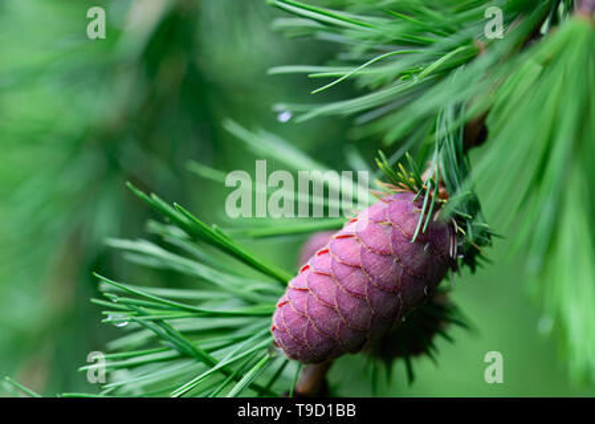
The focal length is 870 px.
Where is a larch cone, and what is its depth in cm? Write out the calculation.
Location: (363, 281)
Edges: (282, 349), (437, 217)
Apparent size = √((437 − 282)² + (349 − 217)²) = 204 px
Real size ≈ 3.0 cm
Distance = focal length × real size ÷ apparent size = 870 × 3.0 ÷ 204 = 12.8 cm
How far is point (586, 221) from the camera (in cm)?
11.0
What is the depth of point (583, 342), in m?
0.106
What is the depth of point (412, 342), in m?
0.155
